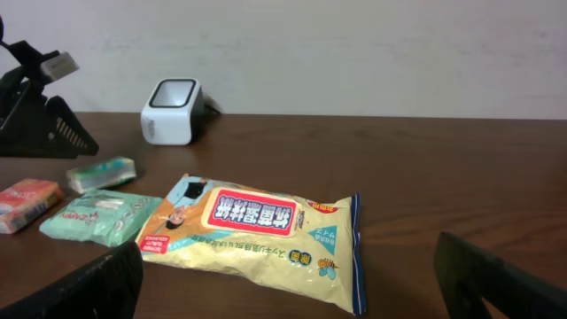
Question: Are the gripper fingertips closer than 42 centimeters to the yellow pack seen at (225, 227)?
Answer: yes

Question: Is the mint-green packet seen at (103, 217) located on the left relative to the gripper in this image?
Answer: yes

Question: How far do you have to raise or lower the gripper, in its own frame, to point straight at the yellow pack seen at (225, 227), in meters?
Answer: down: 0.100

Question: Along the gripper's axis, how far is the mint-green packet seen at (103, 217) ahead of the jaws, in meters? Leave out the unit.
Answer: 0.177

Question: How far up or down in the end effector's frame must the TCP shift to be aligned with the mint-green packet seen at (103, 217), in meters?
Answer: down: 0.112

